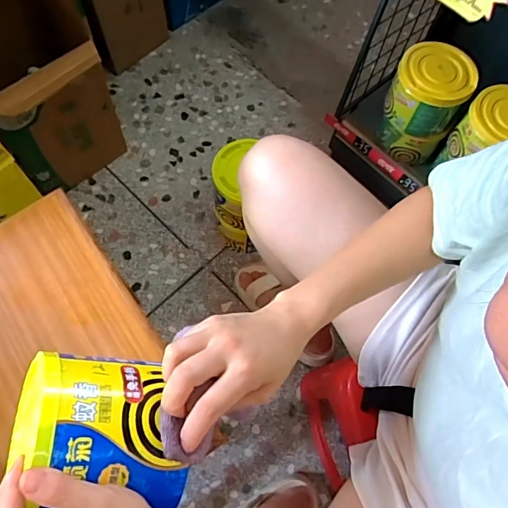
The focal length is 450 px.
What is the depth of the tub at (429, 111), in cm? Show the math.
Opposite edges: (457, 48), (388, 154)
Real size ≈ 24.7 cm
Size in the image = √((457 − 388)² + (154 − 48)²) = 126 px
Depth = focal length × real size ÷ size in the image = 450 × 24.7 ÷ 126 = 88.2 cm
